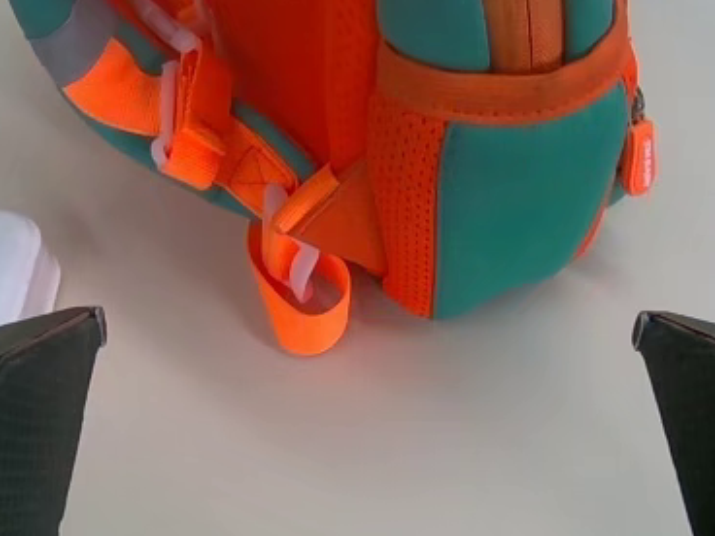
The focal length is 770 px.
[request] From the backpack seen at (471, 49), how far is pixel (531, 251)?
[reply] 6.9 centimetres
[request] how far is it pixel (706, 385) to pixel (622, 185)
[reply] 16.7 centimetres
